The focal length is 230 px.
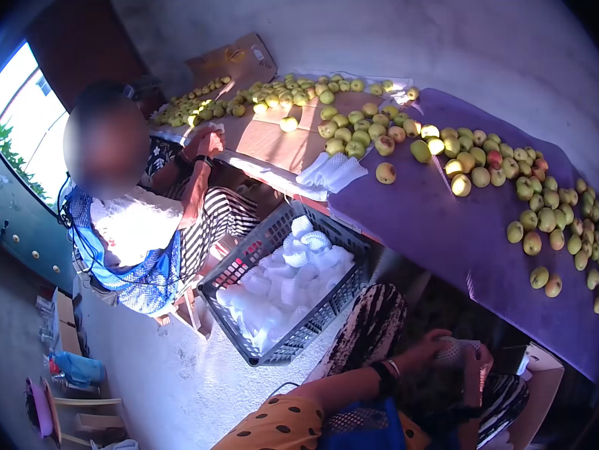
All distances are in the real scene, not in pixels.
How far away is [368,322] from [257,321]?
15.77 inches

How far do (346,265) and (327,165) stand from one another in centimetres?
33.3

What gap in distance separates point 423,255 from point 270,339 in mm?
474

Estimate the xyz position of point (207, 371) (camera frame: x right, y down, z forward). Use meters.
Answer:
(-0.403, 0.637, 0.804)

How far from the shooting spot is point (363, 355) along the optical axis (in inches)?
14.37

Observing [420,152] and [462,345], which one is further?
[420,152]

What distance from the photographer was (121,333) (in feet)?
3.269

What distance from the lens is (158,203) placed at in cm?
51.3

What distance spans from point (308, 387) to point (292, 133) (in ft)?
2.585

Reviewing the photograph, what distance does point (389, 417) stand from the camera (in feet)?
0.627

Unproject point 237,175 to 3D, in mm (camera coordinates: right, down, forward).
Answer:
(-329, -264, 1174)

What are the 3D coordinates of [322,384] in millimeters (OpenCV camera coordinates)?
(37, 252, 300)

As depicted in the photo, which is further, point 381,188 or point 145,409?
point 145,409

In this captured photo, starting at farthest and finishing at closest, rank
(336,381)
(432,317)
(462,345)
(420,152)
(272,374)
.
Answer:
(272,374) → (432,317) → (420,152) → (462,345) → (336,381)

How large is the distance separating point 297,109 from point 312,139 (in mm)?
263

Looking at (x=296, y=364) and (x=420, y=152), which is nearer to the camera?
(x=420, y=152)

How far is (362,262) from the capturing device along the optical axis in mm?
694

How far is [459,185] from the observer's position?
47.8 centimetres

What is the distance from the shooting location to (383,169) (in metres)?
0.544

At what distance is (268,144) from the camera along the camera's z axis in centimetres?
81.8

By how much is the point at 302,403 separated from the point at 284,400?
2.7cm

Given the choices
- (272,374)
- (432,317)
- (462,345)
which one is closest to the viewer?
(462,345)

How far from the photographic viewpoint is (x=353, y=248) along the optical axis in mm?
736
